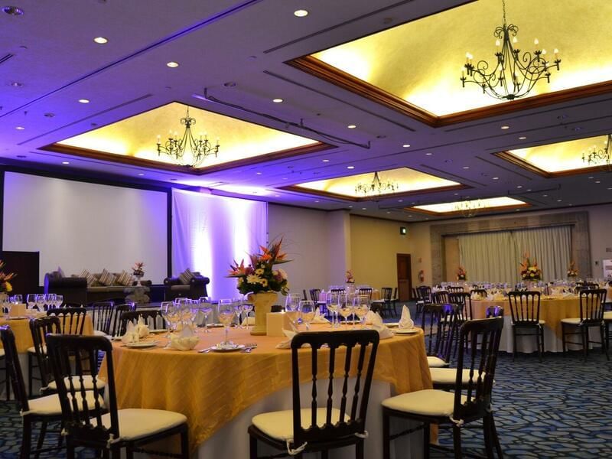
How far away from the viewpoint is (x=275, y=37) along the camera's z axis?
5.43m

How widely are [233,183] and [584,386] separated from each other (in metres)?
9.79

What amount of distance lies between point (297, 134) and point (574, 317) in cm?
531

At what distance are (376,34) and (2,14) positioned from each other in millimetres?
4386

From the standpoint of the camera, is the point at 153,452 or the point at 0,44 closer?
the point at 153,452

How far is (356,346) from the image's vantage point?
9.34ft

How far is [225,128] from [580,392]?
8.40 metres

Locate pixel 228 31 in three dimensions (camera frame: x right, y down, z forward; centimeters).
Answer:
(-78, -199, 530)

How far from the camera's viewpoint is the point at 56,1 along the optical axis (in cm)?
464

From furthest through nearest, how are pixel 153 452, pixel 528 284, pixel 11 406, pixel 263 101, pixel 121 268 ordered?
pixel 121 268 > pixel 528 284 > pixel 263 101 > pixel 11 406 > pixel 153 452

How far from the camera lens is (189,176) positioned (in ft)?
41.2

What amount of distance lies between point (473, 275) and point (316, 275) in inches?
294

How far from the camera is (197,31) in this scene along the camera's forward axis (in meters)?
5.29

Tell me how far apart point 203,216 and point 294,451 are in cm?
1279

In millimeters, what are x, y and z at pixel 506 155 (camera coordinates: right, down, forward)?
(4313, -1586, 11297)

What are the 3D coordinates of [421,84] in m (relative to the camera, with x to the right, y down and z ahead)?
(1.78, -2.23, 8.09)

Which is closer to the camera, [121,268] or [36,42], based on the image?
[36,42]

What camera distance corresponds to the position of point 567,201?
17.8m

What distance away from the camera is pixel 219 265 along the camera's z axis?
15.3m

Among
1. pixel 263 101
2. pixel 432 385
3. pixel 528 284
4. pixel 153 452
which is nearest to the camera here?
pixel 153 452

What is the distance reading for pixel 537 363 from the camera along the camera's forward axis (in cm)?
707

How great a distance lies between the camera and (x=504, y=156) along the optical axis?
1123 centimetres

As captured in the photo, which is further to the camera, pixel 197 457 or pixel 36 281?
pixel 36 281
